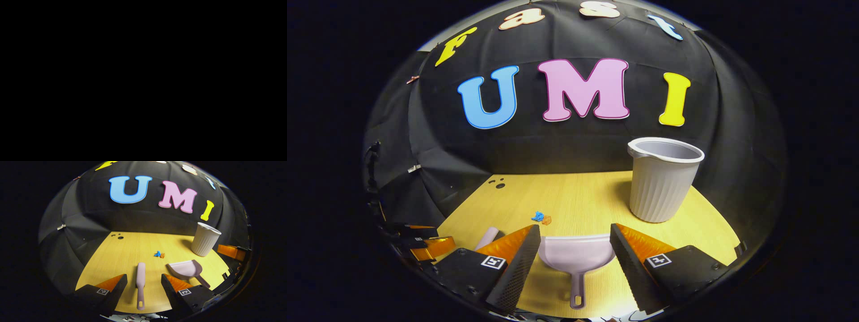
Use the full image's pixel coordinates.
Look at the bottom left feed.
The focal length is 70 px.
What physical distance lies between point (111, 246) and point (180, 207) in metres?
0.647

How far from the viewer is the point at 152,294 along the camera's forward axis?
8.08 inches

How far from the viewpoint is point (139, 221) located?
1.898ft

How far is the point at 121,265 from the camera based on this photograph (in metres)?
0.335

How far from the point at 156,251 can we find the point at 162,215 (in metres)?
0.340

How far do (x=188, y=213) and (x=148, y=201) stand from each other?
37.3 cm

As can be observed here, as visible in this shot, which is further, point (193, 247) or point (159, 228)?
point (159, 228)

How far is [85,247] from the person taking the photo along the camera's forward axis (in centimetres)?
50.7

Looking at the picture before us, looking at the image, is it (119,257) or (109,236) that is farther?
(109,236)

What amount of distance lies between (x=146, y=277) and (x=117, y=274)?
13.2 cm

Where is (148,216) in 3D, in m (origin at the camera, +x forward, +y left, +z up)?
(0.550, -0.047, 0.240)

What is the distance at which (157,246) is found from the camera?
1.677ft

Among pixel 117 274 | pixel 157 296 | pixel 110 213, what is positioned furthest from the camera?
pixel 110 213

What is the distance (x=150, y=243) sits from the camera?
21.09 inches

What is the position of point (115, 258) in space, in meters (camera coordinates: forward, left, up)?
(0.369, 0.158, -0.102)

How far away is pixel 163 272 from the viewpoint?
0.312 metres

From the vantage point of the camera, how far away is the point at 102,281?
0.231 m
